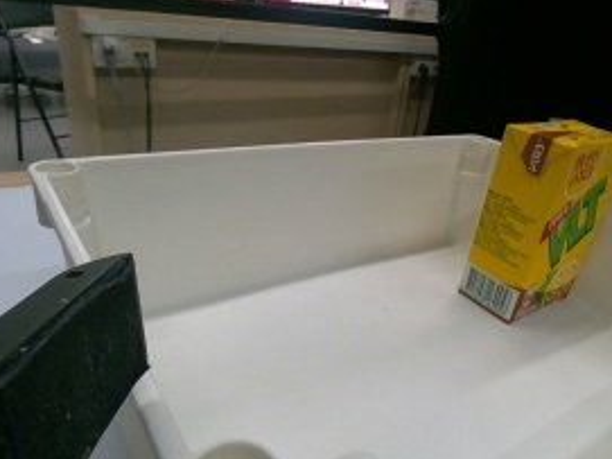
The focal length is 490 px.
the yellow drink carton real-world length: 11.9 cm.
